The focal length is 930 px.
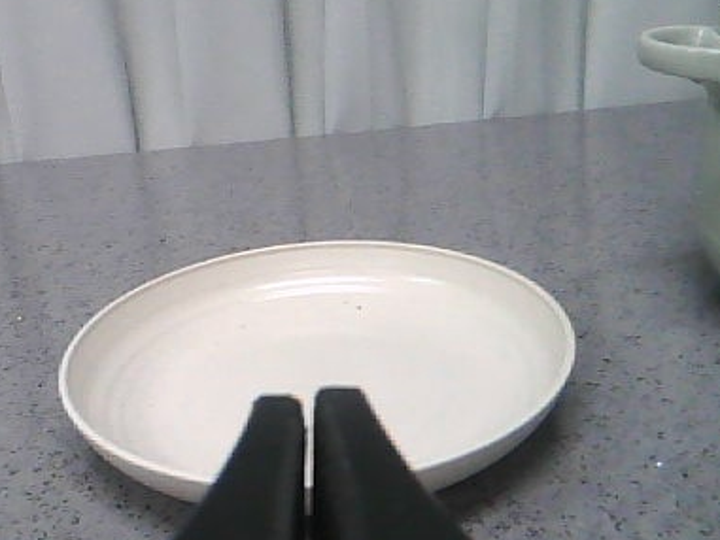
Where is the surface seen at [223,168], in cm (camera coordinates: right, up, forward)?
(-10.3, 7.6, 70.4)

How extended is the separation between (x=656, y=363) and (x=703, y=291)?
7.6 cm

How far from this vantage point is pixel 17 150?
751mm

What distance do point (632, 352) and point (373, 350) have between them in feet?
0.349

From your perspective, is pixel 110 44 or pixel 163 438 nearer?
pixel 163 438

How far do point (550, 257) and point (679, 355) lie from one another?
0.115 metres

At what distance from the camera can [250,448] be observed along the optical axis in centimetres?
10.1

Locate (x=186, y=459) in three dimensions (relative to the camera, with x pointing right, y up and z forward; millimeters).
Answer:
(-61, -67, 333)

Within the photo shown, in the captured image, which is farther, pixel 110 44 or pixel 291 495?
pixel 110 44

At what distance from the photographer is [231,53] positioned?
2.440 feet

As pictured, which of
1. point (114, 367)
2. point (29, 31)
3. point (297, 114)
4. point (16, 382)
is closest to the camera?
point (114, 367)

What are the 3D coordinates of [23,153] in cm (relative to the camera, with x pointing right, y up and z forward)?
(-27.4, 9.4, 75.4)

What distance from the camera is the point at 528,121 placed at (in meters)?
0.776

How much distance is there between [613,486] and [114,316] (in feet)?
0.688

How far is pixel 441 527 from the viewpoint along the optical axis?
88mm

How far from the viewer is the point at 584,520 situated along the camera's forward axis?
0.305 meters

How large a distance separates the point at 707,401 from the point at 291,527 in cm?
31.0

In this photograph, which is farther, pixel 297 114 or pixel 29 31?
pixel 297 114

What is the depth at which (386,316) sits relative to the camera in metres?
0.425

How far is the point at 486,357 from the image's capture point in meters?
0.385

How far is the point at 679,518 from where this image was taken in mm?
304

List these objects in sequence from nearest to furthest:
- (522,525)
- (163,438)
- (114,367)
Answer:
(522,525) → (163,438) → (114,367)

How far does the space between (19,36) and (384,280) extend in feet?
1.404
